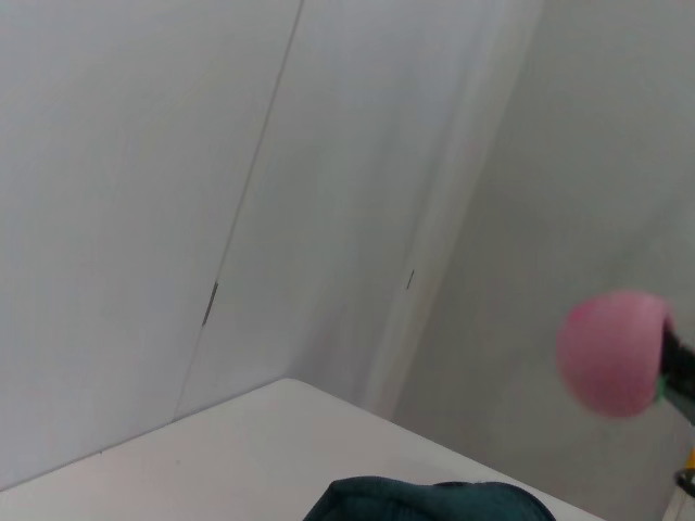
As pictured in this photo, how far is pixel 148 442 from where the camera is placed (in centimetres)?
58.3

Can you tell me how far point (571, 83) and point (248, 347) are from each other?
106.0 centimetres

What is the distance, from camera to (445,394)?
1.56 metres

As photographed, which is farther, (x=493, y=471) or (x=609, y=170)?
(x=609, y=170)

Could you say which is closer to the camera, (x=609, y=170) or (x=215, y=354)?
(x=215, y=354)

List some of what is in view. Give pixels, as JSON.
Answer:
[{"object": "pink round peach", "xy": [611, 352]}]

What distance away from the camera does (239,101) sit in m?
0.52

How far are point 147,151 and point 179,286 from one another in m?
0.14

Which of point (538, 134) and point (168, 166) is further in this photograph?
point (538, 134)

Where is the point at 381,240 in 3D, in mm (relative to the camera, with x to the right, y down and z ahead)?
(63, -35, 998)

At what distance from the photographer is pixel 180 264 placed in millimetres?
535

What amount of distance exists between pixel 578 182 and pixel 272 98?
105.2cm

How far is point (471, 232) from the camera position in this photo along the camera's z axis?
1.52 metres

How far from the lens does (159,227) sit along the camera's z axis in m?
0.49

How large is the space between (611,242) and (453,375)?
0.46 meters

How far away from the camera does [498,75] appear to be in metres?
1.29

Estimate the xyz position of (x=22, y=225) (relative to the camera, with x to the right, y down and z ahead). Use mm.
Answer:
(-180, -22, 379)

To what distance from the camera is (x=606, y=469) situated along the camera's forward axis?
145.4cm
